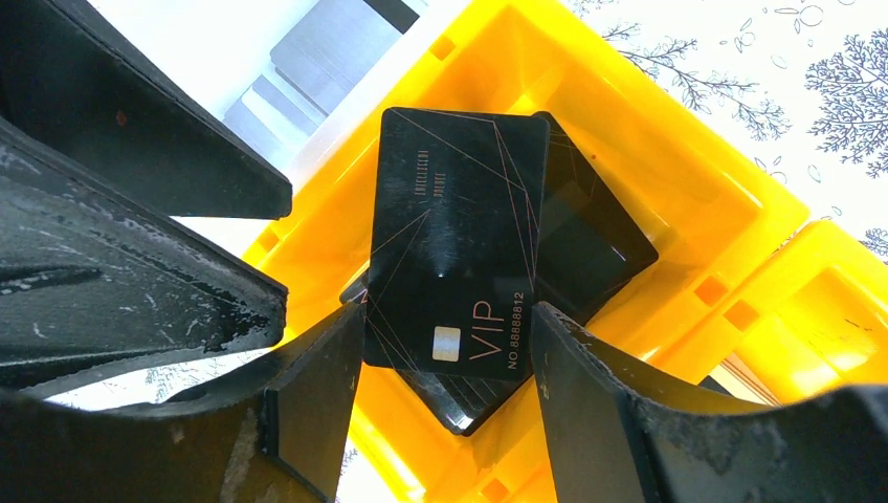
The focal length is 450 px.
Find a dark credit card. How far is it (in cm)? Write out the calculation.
Position in the image: (461, 175)
Endpoints: (444, 373), (466, 113)
Apparent size = sqrt((466 - 444)^2 + (373 - 113)^2) = 261 px
True size ≈ 8.4 cm
Depth = focal length * true size / apparent size = 450 * 8.4 / 261 = 14.5 cm
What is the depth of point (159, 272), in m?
0.082
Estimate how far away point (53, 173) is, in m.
0.070
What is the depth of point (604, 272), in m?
0.201
